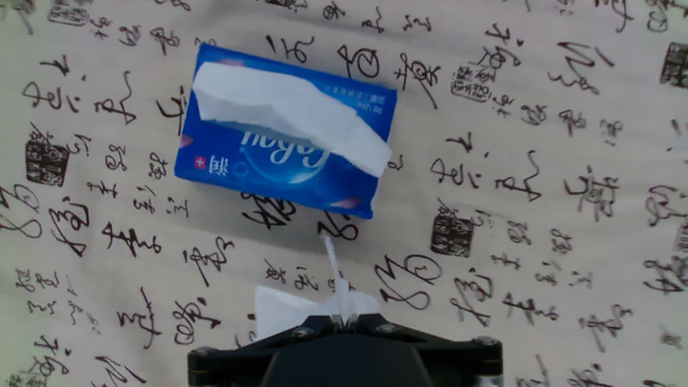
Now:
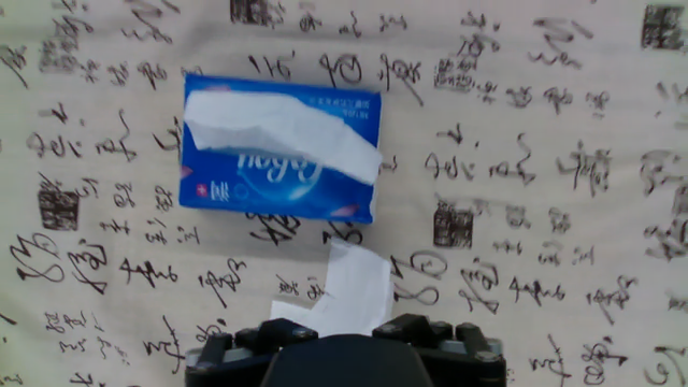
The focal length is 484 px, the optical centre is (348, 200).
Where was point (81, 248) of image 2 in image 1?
[63, 206]
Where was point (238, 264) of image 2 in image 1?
[226, 244]
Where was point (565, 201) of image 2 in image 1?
[569, 223]
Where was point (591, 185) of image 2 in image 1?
[596, 211]
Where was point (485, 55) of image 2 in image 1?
[505, 68]
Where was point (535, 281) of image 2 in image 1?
[530, 298]
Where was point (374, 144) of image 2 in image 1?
[385, 139]
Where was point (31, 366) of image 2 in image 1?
out of view
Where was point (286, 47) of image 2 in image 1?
[306, 32]
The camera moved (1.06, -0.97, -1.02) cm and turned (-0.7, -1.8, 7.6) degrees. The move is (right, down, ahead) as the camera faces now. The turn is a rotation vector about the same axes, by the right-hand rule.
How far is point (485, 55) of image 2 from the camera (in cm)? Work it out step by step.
Match in image 1: (505, 68)
Lens distortion: small
Corrected for the turn = (505, 68) rotated by (0.7, 1.8, -7.6) degrees = (503, 39)
Parallax in x = 503 - 485 = 18 px
Pixels from centre = 503 - 348 = 155 px
Depth = (focal length * move right - pixels from centre * move ahead) / parallax = (484 * 1.06 - 155 * (-1.02)) / 18 = (513.04 - (-158.1)) / 18 = 671.14 / 18 = 37.3 cm
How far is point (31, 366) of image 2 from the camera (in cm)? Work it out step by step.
Match in image 1: out of view, so can't triangulate
Estimated depth ~ 40.3 cm
